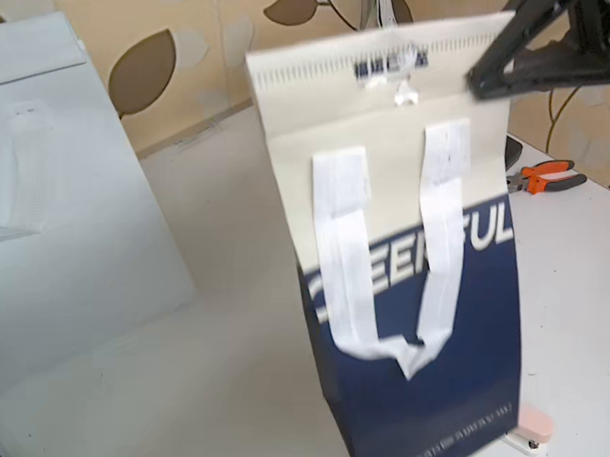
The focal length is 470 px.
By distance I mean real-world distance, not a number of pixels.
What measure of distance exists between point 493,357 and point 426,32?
192mm

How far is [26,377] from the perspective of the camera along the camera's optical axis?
0.51 m

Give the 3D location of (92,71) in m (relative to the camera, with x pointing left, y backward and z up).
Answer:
(0.163, -0.456, 0.120)

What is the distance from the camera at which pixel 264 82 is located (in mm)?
200

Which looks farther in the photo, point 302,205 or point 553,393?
point 553,393

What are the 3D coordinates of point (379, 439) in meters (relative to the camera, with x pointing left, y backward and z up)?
(-0.045, -0.279, -0.119)

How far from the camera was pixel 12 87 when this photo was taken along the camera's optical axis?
44.3 cm

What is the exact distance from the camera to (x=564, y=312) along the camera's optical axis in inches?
19.48

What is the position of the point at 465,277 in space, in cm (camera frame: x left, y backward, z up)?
(-9.2, -25.6, -2.7)

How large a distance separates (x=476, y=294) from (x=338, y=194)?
104 mm

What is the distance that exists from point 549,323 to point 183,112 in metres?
0.58

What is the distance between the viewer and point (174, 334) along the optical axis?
1.729 ft

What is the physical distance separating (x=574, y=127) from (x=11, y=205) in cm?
72.6

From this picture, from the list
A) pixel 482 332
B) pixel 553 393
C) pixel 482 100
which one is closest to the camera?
pixel 482 100

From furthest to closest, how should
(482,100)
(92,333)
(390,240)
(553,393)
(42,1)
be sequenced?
(42,1)
(92,333)
(553,393)
(390,240)
(482,100)

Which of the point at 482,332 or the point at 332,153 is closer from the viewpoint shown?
the point at 332,153

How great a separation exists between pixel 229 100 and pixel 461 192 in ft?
2.01

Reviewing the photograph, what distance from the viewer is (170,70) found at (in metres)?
0.71

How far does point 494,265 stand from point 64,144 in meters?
0.37

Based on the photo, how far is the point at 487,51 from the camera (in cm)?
20.5

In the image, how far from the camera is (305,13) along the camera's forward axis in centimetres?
81.5

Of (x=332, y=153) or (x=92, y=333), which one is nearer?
(x=332, y=153)

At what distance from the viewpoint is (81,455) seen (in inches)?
18.04
